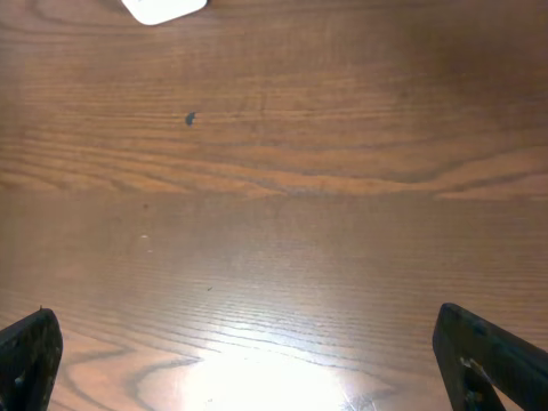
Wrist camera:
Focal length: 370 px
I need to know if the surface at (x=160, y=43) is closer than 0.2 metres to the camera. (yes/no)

No.

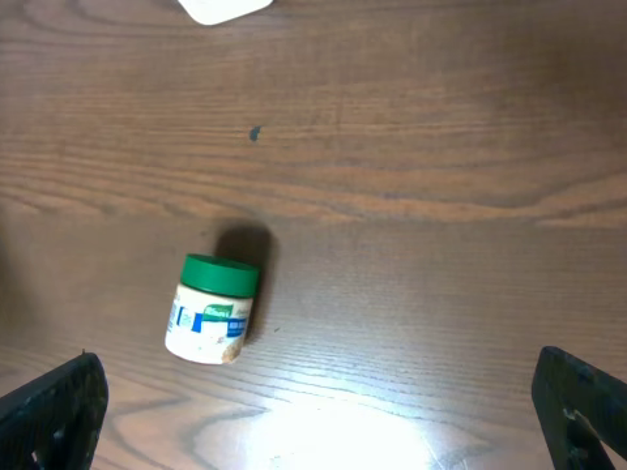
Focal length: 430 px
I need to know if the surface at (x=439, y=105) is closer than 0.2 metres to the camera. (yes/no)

No.

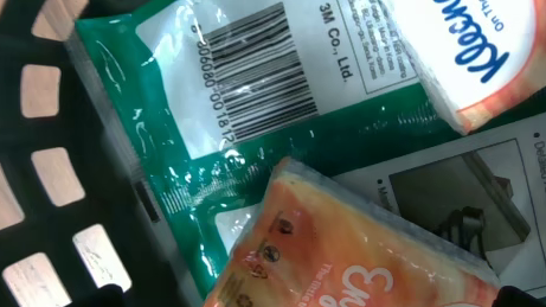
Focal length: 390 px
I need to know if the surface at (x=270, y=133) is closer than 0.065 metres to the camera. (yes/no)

No.

